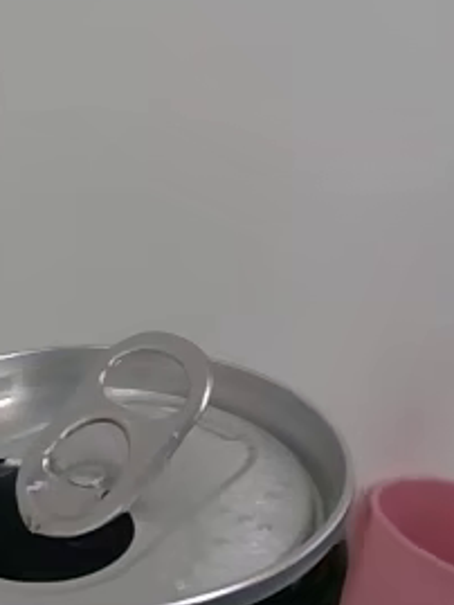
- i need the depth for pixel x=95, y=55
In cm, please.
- 37.1 cm
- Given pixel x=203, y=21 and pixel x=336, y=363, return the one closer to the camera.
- pixel x=203, y=21
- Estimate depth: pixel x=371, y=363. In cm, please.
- 57.4 cm
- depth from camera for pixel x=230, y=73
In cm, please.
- 42.6 cm
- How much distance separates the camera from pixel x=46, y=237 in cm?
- 37.8 cm
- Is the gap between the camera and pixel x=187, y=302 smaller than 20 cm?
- no
